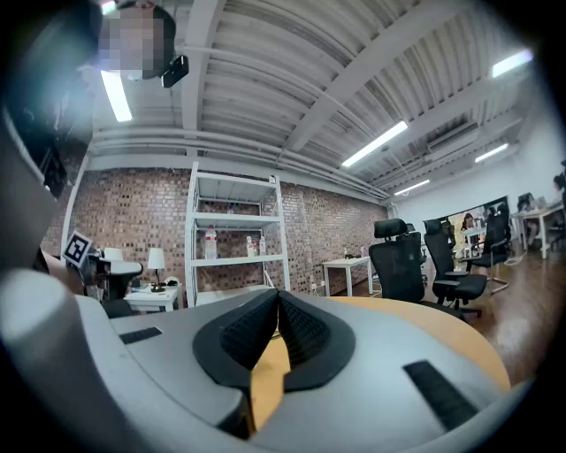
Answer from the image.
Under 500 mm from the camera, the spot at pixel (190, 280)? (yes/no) No.
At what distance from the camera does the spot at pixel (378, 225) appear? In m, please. Its depth is about 1.052 m.
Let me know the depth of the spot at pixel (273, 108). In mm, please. I'd say 1494 mm.
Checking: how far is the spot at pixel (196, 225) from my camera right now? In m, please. It's roughly 1.456 m from the lens.
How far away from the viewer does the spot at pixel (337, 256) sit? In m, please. 2.562 m, roughly.
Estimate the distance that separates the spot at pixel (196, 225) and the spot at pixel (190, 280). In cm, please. About 75.8 cm.
